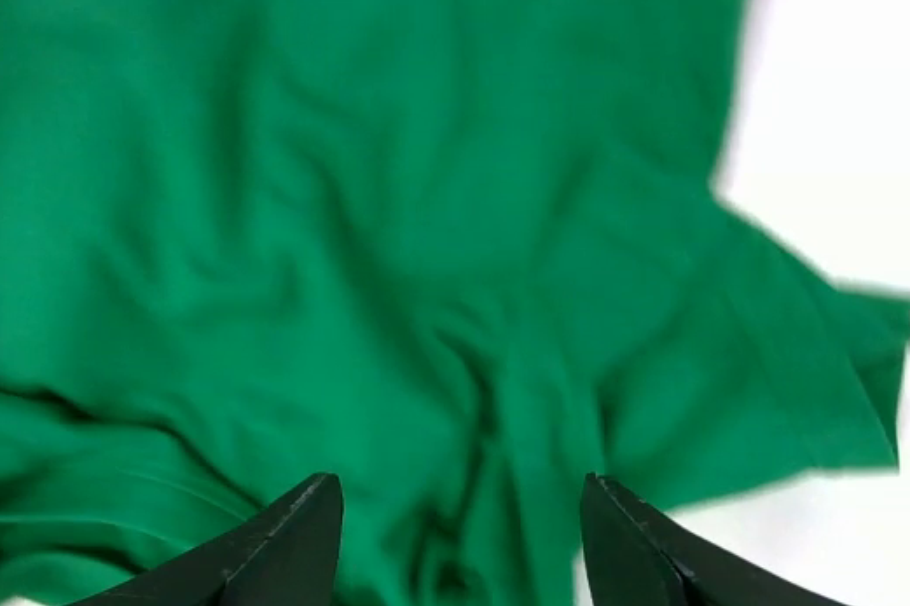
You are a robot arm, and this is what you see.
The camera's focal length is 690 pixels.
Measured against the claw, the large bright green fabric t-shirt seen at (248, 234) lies left.
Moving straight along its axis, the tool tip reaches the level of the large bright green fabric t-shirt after 9.5 cm.
